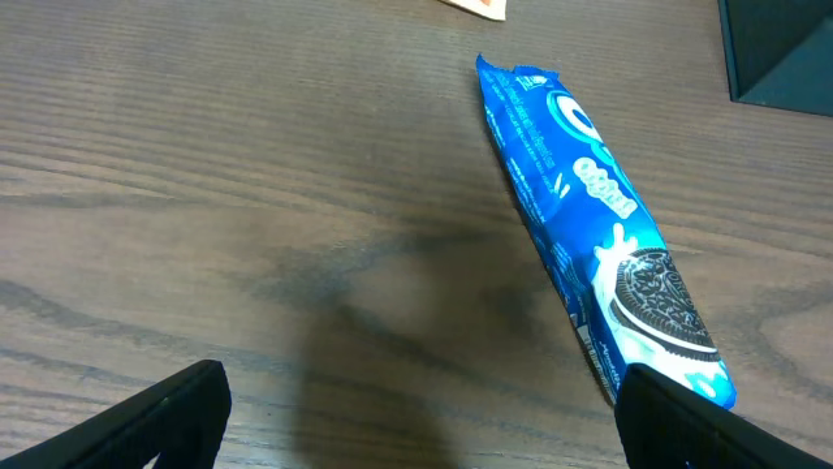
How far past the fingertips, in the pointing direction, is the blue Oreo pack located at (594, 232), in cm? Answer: 8.3 cm or so.
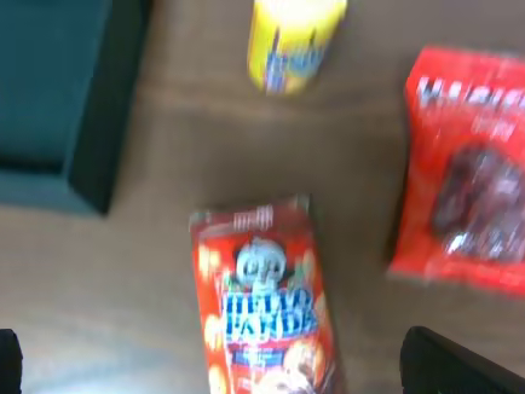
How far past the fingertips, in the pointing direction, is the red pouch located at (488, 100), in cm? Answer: 20.5 cm or so.
